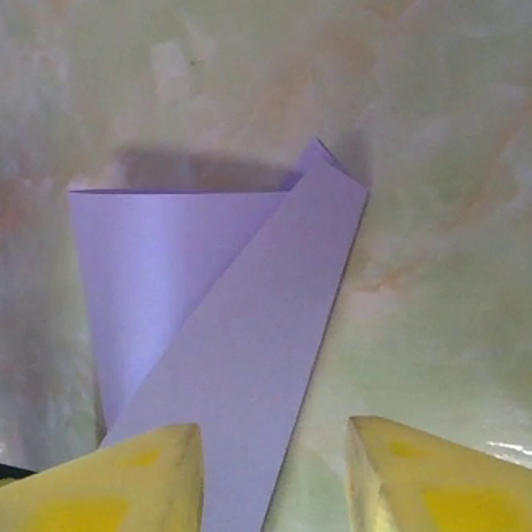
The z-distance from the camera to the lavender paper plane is 14cm.
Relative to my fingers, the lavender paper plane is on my left.
